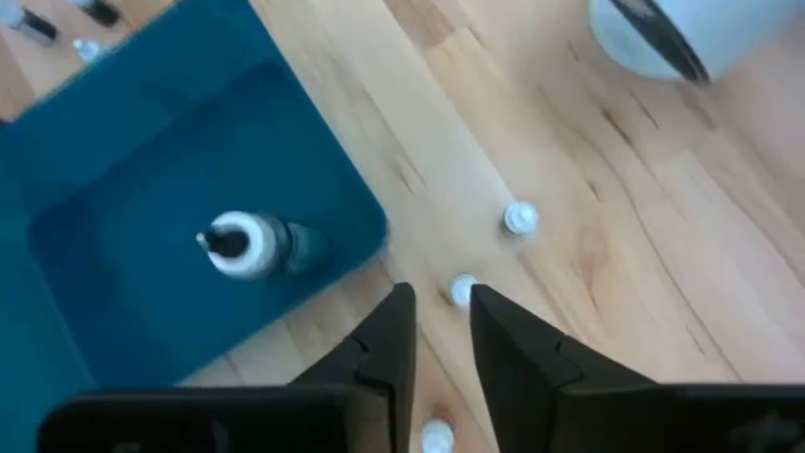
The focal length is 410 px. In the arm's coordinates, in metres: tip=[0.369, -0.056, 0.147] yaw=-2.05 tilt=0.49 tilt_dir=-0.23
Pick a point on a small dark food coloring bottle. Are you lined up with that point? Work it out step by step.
Small dark food coloring bottle: at (40, 29)
Where the gripper would land: (452, 286)
Gap right in the image ≈ -0.304 m
Gap up in the image ≈ 0.188 m
Image right, in the arm's axes = (cos(yaw), sin(yaw)) = (cos(-2.05), sin(-2.05)) = (-0.461, -0.887)
Image up, in the arm's axes = (-sin(yaw), cos(yaw)) = (0.887, -0.461)
Move = gap right × image right + gap up × image up = -0.304 × (-0.461, -0.887) + 0.188 × (0.887, -0.461) = (0.307, 0.183) m
Goal = tip + move = (0.369, -0.056) + (0.307, 0.183) = (0.676, 0.127) m
Length of the move = √(0.307² + 0.183²) = 0.357 m
Lined up (within 0.02 m)? 0.357 ≥ 0.02, so no
